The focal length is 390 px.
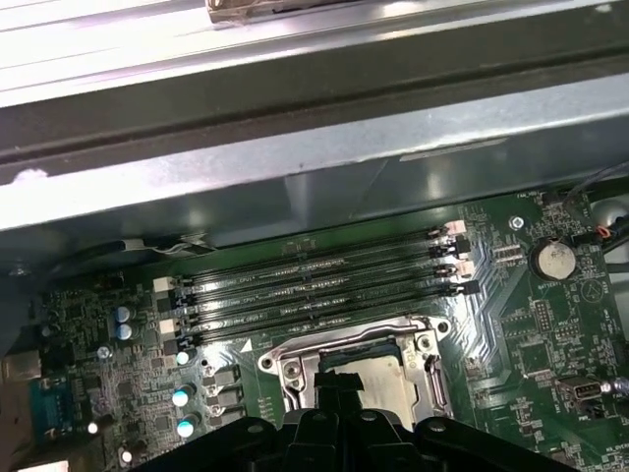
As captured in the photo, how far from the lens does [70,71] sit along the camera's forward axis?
23.6 centimetres

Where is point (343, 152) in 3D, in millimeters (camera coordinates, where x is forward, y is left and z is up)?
(61, -5, 14)

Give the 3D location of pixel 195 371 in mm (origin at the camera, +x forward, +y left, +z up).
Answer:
(204, 63, -69)

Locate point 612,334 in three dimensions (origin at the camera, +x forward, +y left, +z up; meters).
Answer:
(0.209, -0.162, -0.051)

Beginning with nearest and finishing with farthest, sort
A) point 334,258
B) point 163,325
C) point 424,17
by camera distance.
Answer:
point 163,325 < point 334,258 < point 424,17

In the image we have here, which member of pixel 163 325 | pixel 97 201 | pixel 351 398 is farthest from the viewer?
pixel 163 325

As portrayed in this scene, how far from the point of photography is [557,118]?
0.203 ft

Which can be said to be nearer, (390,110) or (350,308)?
(390,110)

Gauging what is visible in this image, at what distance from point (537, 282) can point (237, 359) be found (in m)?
0.17

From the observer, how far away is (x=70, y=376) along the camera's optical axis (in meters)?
0.20

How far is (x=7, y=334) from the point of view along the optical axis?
0.15m

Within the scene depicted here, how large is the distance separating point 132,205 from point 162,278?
0.455ft

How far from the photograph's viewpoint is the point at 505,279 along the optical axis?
0.21 metres

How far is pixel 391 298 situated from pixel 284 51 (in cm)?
16.7

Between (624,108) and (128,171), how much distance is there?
0.262 feet

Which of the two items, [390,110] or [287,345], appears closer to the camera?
[390,110]

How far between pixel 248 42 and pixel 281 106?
0.708 feet

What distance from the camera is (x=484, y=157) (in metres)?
0.12

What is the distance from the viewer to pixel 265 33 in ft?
0.81

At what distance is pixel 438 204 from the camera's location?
0.20m

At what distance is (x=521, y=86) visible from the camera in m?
0.06

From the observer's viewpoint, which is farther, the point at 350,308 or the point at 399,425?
the point at 350,308

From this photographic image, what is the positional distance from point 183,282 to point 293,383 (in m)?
0.08
